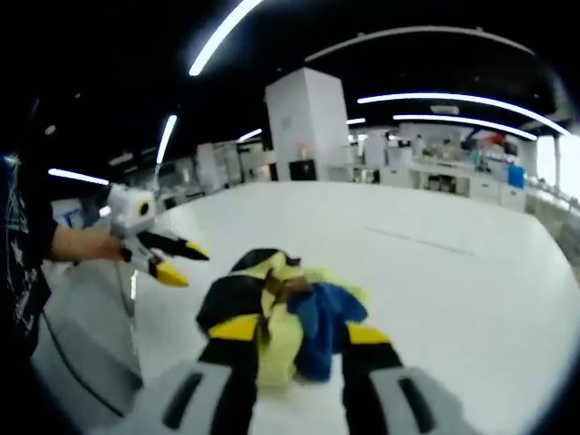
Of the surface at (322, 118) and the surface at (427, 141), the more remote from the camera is the surface at (427, 141).
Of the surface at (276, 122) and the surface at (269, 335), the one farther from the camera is the surface at (276, 122).
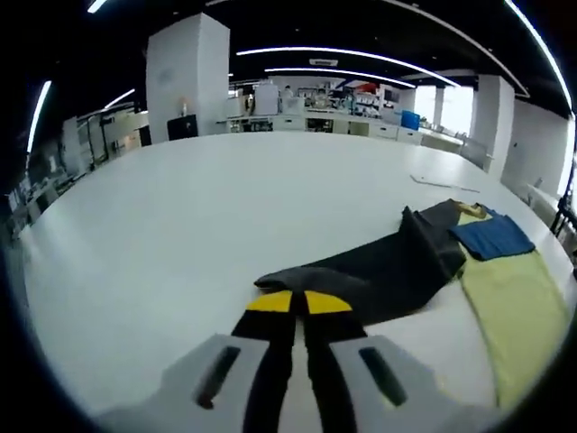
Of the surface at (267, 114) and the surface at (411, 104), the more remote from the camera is the surface at (411, 104).
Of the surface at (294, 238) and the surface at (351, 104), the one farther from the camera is the surface at (351, 104).
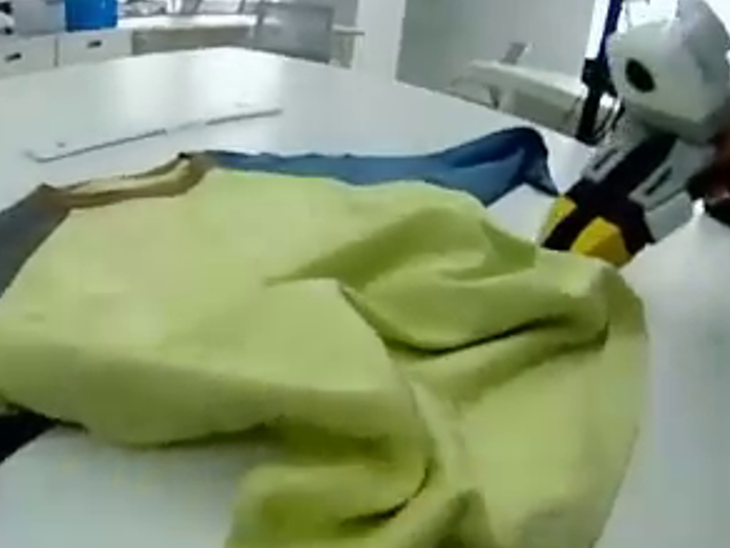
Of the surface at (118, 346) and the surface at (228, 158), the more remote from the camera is the surface at (228, 158).
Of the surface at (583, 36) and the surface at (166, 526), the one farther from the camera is the surface at (583, 36).
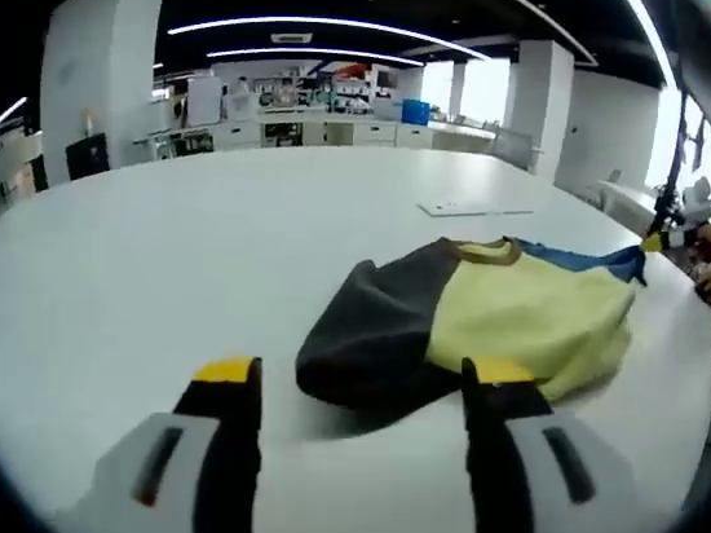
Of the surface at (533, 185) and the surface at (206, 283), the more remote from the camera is the surface at (533, 185).
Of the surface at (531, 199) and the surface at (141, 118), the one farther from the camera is the surface at (141, 118).
